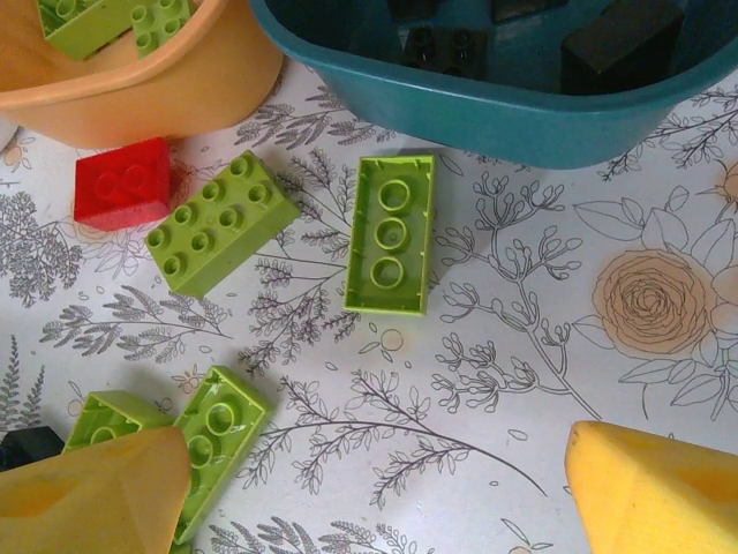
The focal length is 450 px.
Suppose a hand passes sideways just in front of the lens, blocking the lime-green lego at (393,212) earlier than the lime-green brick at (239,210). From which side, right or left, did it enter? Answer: Right.
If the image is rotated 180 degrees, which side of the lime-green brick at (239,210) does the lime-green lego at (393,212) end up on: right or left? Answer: Left.
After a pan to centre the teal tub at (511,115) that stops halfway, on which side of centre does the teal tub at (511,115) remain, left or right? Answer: Right.
